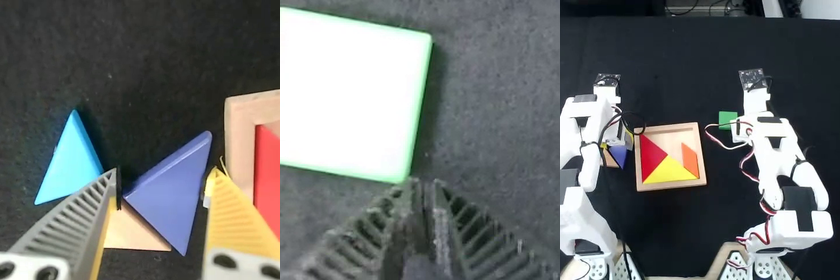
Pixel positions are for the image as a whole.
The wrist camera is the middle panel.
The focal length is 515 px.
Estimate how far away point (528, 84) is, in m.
0.131
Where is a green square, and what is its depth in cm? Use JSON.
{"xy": [344, 93], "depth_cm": 12.0}
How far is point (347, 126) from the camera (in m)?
0.120
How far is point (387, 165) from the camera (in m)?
0.121
